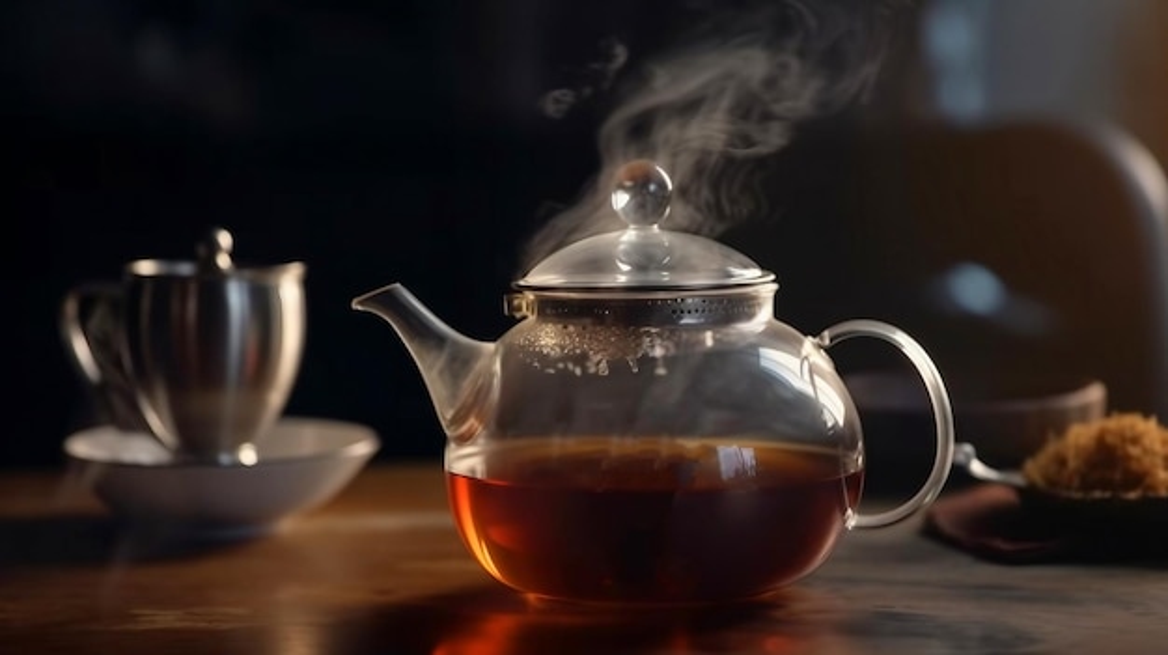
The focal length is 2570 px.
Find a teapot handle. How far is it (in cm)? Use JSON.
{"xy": [933, 398], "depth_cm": 87.9}
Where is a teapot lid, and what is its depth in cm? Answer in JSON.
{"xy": [644, 249], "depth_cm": 88.0}
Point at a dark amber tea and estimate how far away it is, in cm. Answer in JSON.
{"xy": [650, 514], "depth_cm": 83.6}
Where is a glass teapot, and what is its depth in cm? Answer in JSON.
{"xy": [650, 418], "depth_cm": 86.5}
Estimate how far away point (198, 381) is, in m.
1.021
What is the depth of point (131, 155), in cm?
127.3
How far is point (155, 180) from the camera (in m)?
1.277
